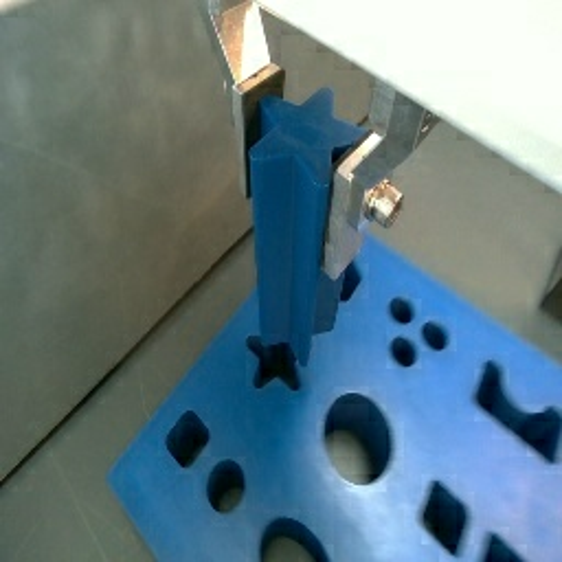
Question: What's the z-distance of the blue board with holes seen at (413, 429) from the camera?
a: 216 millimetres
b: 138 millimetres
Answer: a

